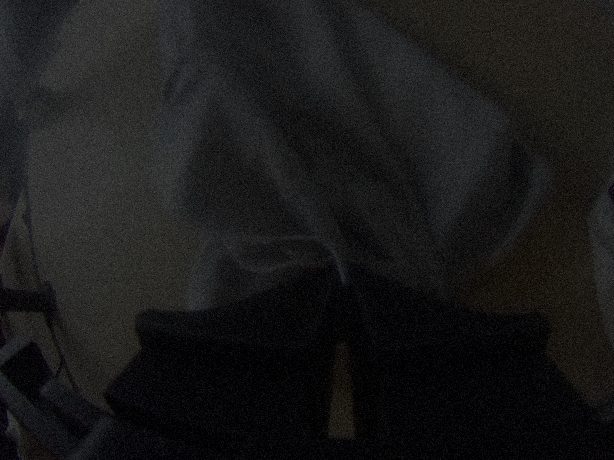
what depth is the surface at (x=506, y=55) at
roughly 15.4 centimetres

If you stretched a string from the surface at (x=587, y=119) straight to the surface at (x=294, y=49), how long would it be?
roughly 22.4 centimetres

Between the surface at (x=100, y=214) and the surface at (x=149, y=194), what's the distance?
roughly 7.9 centimetres

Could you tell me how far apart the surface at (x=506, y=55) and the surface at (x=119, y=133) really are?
roughly 36.4 centimetres

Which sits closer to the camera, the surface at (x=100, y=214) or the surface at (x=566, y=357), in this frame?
the surface at (x=566, y=357)

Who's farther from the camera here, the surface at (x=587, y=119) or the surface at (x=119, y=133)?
the surface at (x=119, y=133)

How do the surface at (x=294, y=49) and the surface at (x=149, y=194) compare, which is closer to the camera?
the surface at (x=294, y=49)

